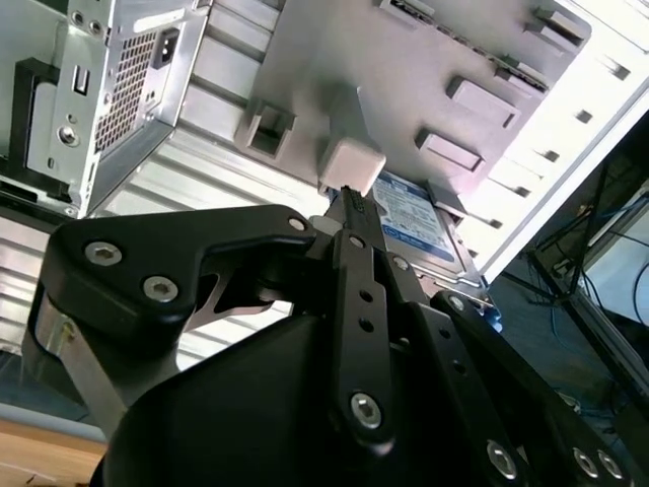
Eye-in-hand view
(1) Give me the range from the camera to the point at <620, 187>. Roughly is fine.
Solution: 120 centimeters
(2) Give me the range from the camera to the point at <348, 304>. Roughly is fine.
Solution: 9 centimeters
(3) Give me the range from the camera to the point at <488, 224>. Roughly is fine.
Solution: 40 centimeters
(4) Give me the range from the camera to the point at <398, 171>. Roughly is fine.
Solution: 36 centimeters
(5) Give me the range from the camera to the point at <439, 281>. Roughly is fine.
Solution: 24 centimeters
